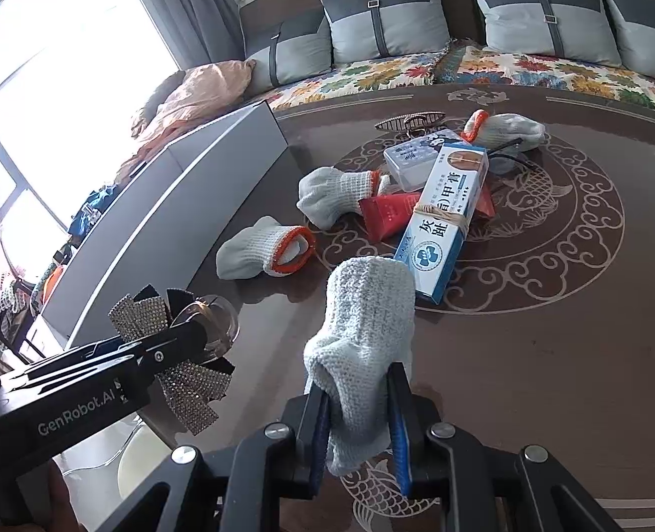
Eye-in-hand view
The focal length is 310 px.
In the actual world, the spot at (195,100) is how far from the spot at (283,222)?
Looks like 1288 mm.
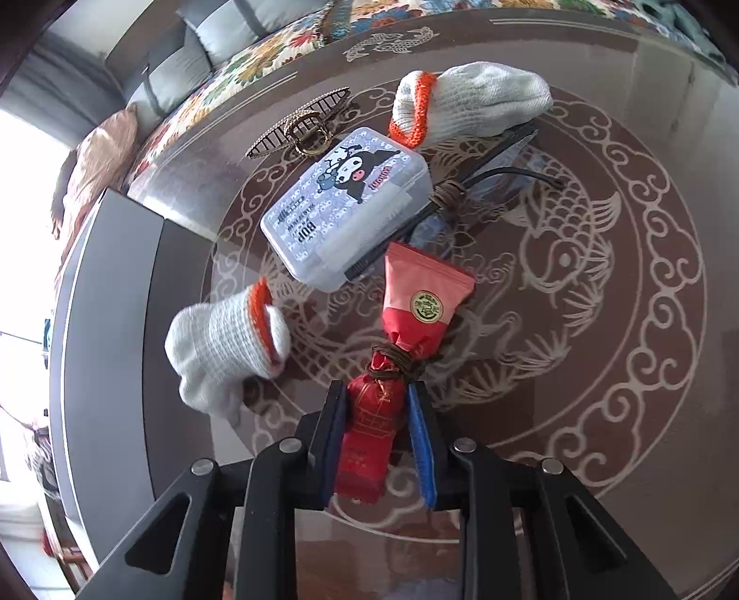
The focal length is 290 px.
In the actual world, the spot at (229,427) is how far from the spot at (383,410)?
Looks like 132 mm.
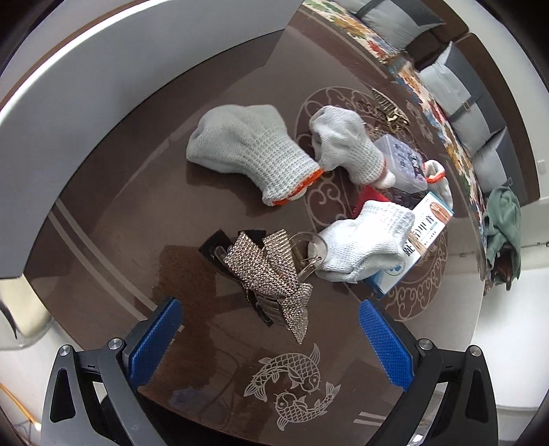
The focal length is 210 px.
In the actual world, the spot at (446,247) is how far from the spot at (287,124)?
Looks like 371 mm.
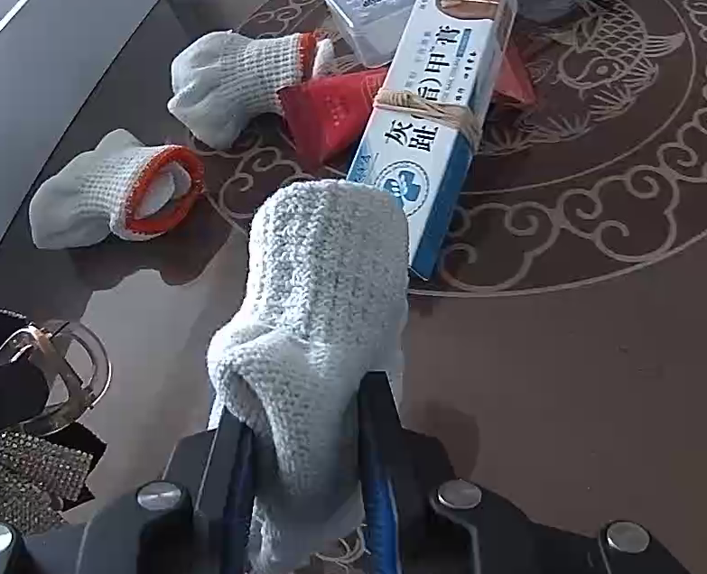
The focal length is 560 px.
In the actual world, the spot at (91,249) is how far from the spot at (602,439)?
Looks like 282 mm.
